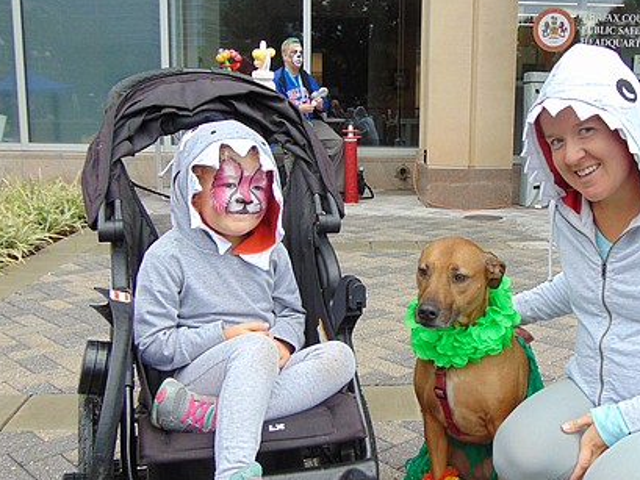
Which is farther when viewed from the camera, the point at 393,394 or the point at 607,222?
the point at 393,394

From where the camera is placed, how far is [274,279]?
2.78 m

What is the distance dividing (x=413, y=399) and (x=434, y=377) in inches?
52.0

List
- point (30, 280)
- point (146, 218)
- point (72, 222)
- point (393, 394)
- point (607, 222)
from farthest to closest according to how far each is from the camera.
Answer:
1. point (72, 222)
2. point (30, 280)
3. point (393, 394)
4. point (146, 218)
5. point (607, 222)

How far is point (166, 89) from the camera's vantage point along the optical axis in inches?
119

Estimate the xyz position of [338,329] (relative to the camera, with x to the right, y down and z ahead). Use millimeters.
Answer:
(66, 310, 2662)

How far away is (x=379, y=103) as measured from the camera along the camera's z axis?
1114 centimetres

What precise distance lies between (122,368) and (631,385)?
1.44 m

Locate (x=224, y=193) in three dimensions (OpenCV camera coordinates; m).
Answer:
(-0.31, -0.16, 2.58)

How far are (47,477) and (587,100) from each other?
2.42 metres

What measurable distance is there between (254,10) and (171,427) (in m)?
9.35

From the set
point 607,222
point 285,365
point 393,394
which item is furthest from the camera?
point 393,394

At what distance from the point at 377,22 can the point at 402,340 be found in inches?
295

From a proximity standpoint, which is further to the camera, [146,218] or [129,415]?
[146,218]

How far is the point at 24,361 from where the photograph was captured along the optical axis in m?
4.31

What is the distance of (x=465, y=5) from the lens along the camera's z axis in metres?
9.07

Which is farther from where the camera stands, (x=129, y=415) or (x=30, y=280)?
(x=30, y=280)

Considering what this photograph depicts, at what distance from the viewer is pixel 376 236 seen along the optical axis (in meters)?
7.52

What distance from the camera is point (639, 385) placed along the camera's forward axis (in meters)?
2.10

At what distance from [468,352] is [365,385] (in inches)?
63.7

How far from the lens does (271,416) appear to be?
235 centimetres

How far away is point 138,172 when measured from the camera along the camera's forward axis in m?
10.6

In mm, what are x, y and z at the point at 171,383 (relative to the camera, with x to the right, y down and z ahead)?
(-447, 437, 2369)
